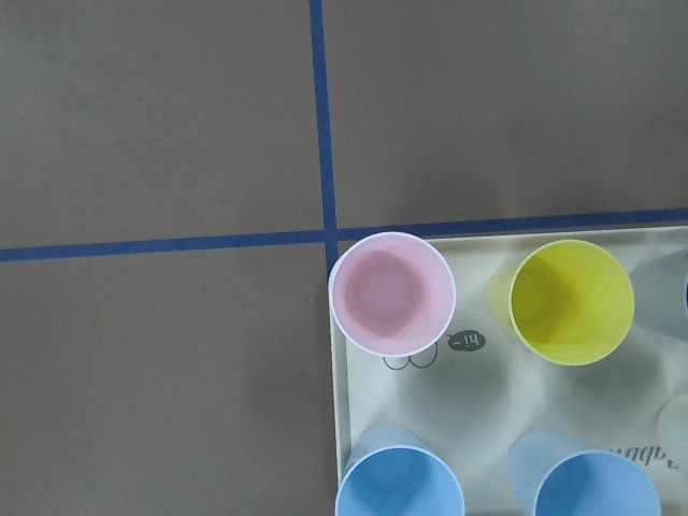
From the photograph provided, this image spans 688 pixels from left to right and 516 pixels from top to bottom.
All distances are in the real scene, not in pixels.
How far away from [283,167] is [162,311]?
146 millimetres

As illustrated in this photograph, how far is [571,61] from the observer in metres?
0.399

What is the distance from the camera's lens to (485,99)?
398 mm

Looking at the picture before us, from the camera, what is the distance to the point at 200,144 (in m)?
0.395

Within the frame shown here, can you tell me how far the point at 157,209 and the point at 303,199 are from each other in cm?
11.5

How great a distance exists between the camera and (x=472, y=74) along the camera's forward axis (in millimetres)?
399

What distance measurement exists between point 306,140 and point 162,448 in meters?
0.263

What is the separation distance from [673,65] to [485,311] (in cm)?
25.1

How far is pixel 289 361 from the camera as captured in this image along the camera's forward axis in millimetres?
385

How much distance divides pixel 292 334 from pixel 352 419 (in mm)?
79

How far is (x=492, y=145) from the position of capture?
1.297 ft

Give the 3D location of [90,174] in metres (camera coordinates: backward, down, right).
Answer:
(-0.394, -0.068, -0.200)

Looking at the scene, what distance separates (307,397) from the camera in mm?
383

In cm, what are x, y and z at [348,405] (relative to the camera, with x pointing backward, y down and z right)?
(-38.0, 11.1, 0.4)

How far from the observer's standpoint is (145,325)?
0.387m

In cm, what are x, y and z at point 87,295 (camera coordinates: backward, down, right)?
(-38.8, 2.7, -20.0)

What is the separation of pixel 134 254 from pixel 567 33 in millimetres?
386

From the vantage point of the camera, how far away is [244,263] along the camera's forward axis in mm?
389
